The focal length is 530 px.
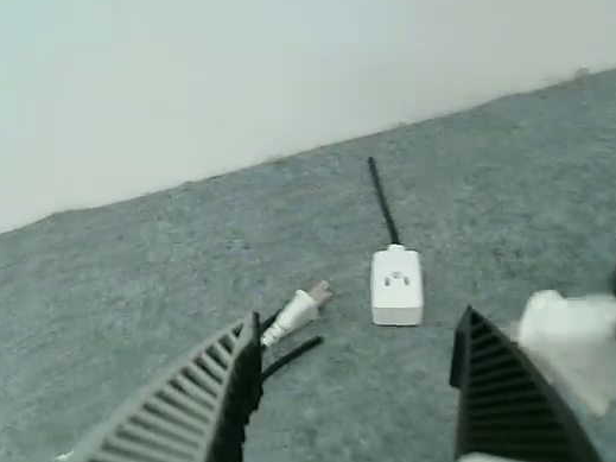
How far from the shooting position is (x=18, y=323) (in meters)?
0.374

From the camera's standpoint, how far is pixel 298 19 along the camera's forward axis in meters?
0.422

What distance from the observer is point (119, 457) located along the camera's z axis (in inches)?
3.23

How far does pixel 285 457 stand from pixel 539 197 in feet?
0.865

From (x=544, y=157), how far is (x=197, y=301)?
0.298 metres

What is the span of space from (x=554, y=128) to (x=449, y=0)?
14.3 cm

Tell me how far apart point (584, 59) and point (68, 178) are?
489mm

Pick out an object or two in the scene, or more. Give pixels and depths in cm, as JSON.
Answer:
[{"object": "loose plug", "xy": [298, 309], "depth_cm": 32.3}, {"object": "wall", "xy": [237, 56], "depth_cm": 42.6}]

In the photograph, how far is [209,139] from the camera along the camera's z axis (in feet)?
1.514

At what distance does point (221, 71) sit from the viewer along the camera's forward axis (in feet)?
1.411

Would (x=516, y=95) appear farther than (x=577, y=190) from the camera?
Yes

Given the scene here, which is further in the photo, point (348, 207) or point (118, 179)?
point (118, 179)

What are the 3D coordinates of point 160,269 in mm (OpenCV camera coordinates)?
(-108, 28, 397)

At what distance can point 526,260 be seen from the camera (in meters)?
0.352

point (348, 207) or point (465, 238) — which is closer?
point (465, 238)

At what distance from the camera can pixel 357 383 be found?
299 millimetres

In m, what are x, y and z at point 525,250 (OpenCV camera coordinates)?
(0.147, 0.013, 0.360)

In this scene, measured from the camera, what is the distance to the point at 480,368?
101mm
